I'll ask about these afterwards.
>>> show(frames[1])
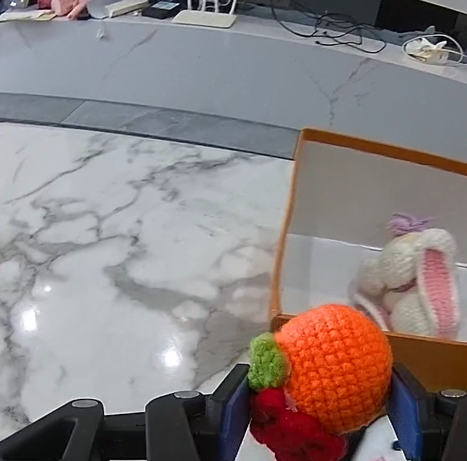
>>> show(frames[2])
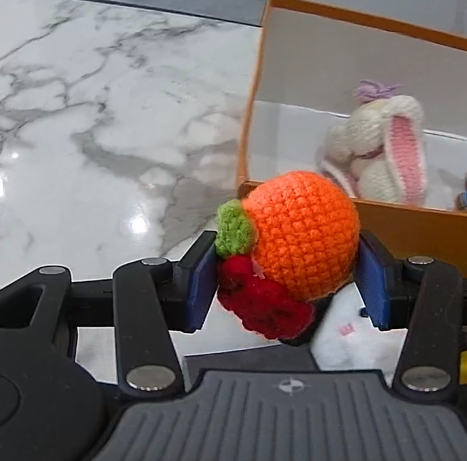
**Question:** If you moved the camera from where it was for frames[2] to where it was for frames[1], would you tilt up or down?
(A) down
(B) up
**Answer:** (B)

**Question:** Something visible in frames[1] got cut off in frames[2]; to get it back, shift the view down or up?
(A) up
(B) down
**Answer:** (A)

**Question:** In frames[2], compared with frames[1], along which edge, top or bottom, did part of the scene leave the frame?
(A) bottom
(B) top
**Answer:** (B)

